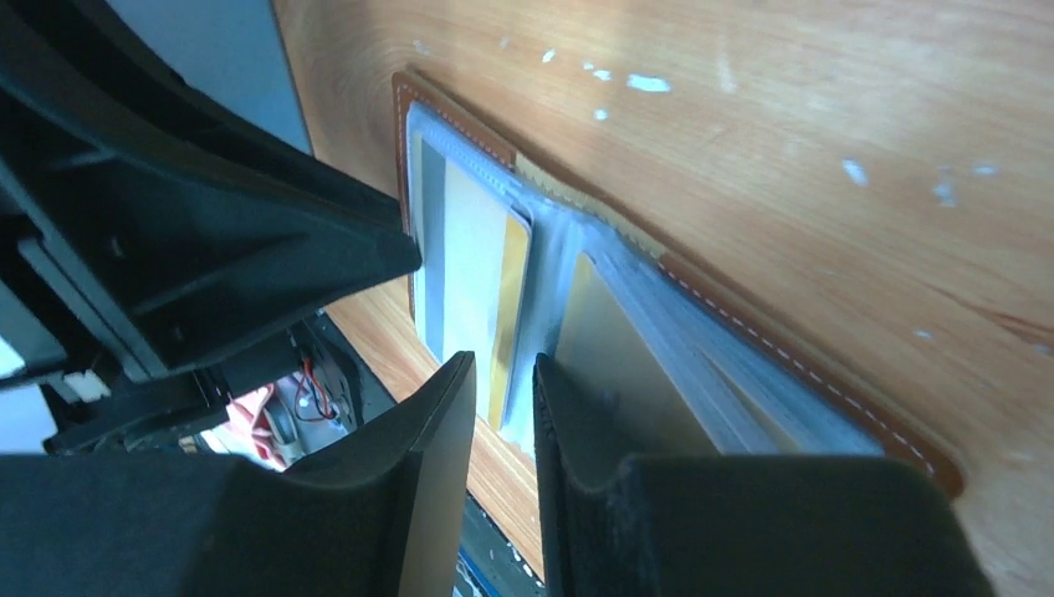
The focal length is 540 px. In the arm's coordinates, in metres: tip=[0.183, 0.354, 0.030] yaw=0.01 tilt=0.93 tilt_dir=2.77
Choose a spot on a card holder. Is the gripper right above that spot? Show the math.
Card holder: pixel (568, 286)
Where the gripper would land: (518, 356)
Gap right in the image ≈ 0.017 m
Gap up in the image ≈ 0.032 m
Image right, in the arm's axes = (cos(yaw), sin(yaw)) = (cos(0.01), sin(0.01)) = (1.000, 0.010)
Image up, in the arm's axes = (-sin(yaw), cos(yaw)) = (-0.010, 1.000)
Move = gap right * image right + gap up * image up = 0.017 * (1.000, 0.010) + 0.032 * (-0.010, 1.000) = (0.017, 0.032) m
New position = tip + move = (0.183, 0.354) + (0.017, 0.032) = (0.200, 0.386) m
Distance to move = sqrt(0.017^2 + 0.032^2) = 0.036 m
Lined up (within 0.02 m)? 0.036 >= 0.02, so no
